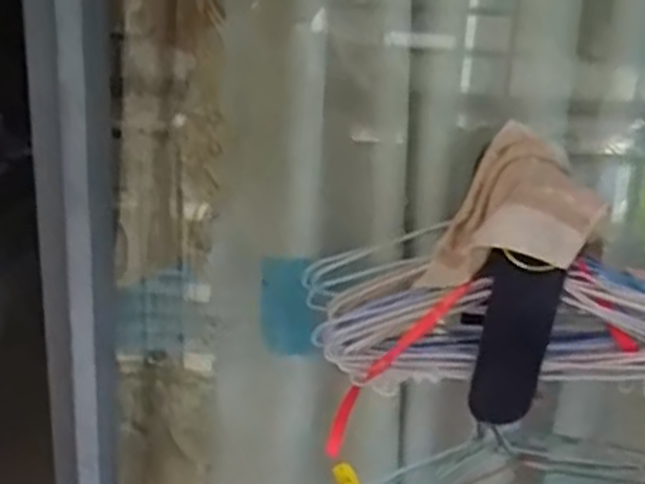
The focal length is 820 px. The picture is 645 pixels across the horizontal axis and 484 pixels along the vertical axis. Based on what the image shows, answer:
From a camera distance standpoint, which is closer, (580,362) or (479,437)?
(580,362)

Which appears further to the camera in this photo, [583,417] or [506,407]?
[583,417]

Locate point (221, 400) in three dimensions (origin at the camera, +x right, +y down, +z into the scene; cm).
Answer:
(-14.0, 21.9, 112.3)

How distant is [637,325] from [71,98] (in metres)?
0.659

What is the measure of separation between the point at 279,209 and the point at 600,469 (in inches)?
20.54

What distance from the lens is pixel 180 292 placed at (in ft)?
3.306

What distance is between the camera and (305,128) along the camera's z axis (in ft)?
3.581

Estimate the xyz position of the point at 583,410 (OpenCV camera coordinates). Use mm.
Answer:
(327, 212, 1037)

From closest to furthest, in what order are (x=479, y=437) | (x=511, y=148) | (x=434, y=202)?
(x=511, y=148), (x=479, y=437), (x=434, y=202)

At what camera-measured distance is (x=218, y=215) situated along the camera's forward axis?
44.23 inches

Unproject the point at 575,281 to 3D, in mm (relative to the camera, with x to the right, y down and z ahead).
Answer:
(253, 39, 826)

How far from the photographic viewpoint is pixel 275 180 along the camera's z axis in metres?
1.124

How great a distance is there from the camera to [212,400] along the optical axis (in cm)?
111.8

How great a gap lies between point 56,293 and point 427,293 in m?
0.497

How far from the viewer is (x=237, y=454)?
1.157 m

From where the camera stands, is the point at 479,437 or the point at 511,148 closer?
the point at 511,148

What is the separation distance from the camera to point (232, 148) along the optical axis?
1.075 m

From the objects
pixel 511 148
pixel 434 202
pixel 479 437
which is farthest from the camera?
pixel 434 202

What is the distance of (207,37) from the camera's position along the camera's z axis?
44.40 inches

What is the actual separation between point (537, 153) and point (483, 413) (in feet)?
0.908

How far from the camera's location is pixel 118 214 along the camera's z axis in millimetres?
1040

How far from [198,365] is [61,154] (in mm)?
333

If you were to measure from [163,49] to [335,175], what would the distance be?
42.1 cm
